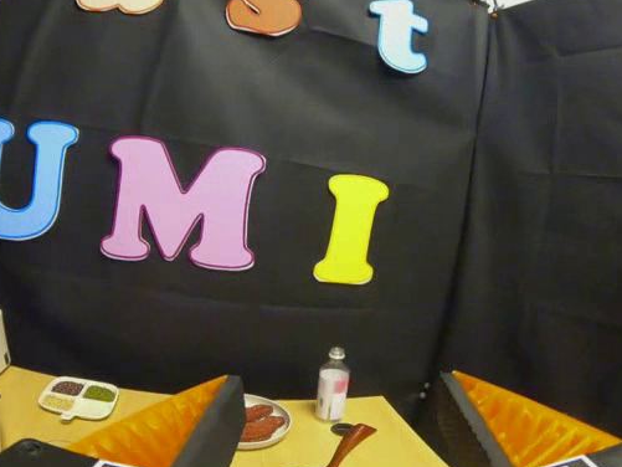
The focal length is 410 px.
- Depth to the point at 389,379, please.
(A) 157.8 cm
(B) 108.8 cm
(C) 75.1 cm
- B
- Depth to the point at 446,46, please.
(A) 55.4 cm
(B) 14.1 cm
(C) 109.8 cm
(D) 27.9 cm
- C
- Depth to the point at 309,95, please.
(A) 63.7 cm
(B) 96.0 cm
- B
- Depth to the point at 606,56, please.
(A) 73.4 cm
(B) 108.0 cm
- A
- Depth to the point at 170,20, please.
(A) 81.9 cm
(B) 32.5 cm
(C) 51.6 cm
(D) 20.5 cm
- A
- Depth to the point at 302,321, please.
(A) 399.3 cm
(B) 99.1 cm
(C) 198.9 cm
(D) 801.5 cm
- B
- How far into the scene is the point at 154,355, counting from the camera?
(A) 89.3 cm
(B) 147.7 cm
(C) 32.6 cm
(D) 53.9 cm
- A
